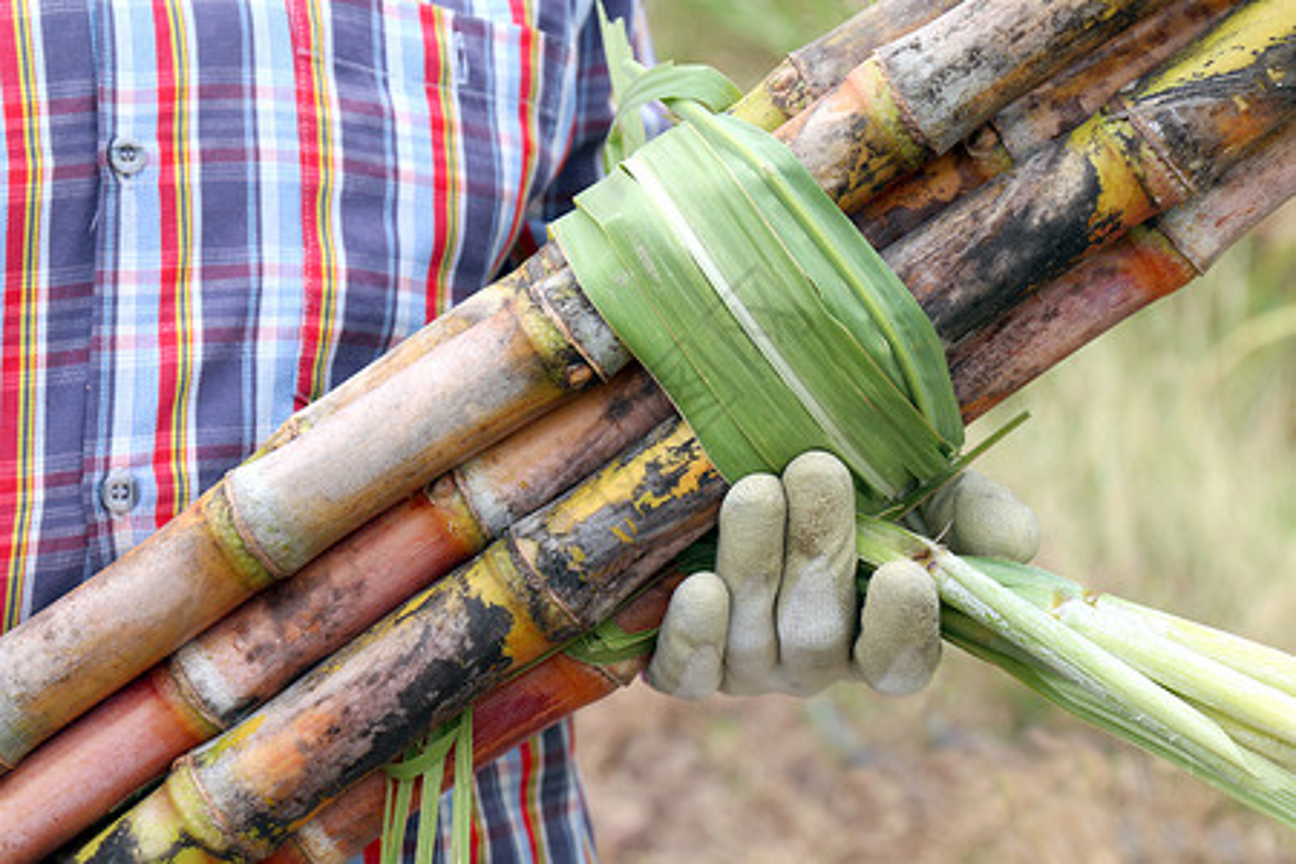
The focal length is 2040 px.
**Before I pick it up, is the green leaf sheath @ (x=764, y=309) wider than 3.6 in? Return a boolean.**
false

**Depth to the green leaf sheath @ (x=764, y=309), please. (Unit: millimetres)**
approximately 568 mm

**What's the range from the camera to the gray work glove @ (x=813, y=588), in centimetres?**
approximately 60.1 cm

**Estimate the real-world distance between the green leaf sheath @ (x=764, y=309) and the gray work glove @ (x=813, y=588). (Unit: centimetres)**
approximately 8.8 cm

